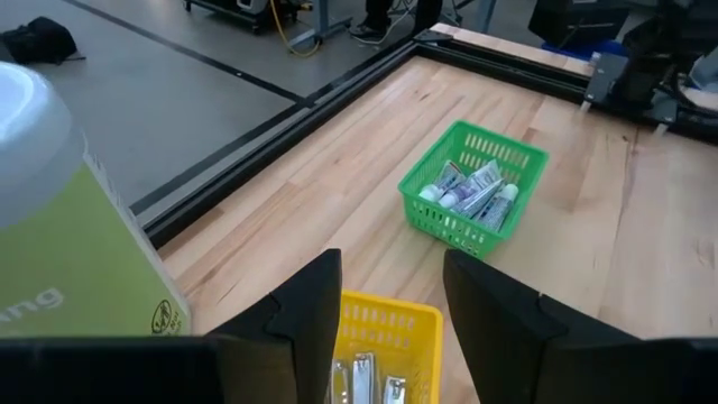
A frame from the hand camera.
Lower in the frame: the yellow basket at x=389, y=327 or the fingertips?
the yellow basket at x=389, y=327

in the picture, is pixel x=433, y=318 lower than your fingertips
yes

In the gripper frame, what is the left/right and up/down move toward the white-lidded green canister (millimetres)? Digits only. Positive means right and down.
[-152, +48]

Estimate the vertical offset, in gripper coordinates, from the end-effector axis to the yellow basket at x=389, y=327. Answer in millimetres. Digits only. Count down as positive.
+127

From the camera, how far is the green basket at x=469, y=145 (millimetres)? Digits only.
447

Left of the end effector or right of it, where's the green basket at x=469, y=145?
right

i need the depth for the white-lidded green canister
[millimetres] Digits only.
186

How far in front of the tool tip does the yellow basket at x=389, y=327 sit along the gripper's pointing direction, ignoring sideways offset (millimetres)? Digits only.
133

